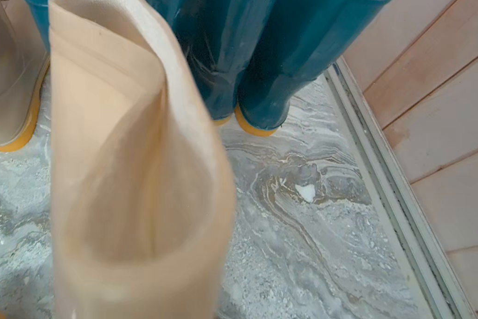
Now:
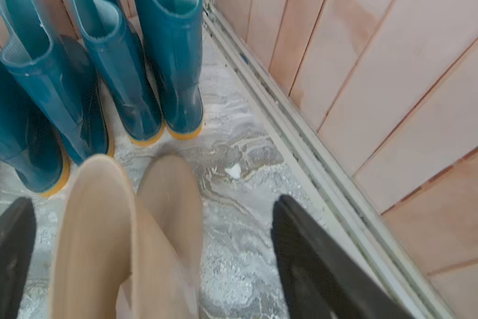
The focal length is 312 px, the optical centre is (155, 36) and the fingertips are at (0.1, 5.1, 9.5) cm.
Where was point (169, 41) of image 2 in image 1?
[330, 12]
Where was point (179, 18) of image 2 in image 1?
out of view
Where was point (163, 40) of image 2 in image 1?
[316, 10]
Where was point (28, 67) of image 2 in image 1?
out of view
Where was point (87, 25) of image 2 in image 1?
out of view
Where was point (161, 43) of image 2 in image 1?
[306, 14]
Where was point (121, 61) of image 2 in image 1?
[253, 16]
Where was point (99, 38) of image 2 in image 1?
out of view
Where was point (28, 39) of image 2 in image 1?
out of view
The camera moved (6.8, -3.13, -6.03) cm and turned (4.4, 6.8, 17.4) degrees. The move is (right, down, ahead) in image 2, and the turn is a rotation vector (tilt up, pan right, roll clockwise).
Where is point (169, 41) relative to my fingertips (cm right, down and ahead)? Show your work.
Same point in image 1: (330, 12)
Lens distortion: small
Corrected for the turn = (330, 12) rotated by (-4.4, -6.8, -17.4) degrees = (273, -6)
Disparity in x = 273 - 169 = 104 px
Pixels from centre = 273 - 155 = 118 px
Depth = (focal length · move right - pixels from centre · move ahead) / disparity = (312 · 6.8 - 118 · (-6.03)) / 104 = (2121.6 - (-711.54)) / 104 = 2833.14 / 104 = 27.2 cm
Right of the camera = (x - centre x) · depth / focal length = (169 - 155) · 27.2 / 312 = 1.2 cm
Down from the camera = (y - centre y) · depth / focal length = (41 - 36) · 27.2 / 312 = 0.4 cm
Offset = (right, down, depth) - fingertips = (1.2, 0.4, 27.2) - (0.1, 5.1, 9.5) = (1.1, -4.7, 17.7) cm
If I closed now, would that point be between the fingertips? no
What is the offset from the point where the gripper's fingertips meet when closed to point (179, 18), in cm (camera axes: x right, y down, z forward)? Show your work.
Same point in image 1: out of view, so can't triangulate
Estimated depth ≈ 25.5 cm
Right of the camera = (x - centre x) · depth / focal length = (179 - 155) · 25.5 / 312 = 2.0 cm
Down from the camera = (y - centre y) · depth / focal length = (18 - 36) · 25.5 / 312 = -1.5 cm
Offset = (right, down, depth) - fingertips = (2.0, -1.5, 25.5) - (0.1, 5.1, 9.5) = (1.9, -6.6, 16.0) cm
If I closed now, would that point be between the fingertips? no
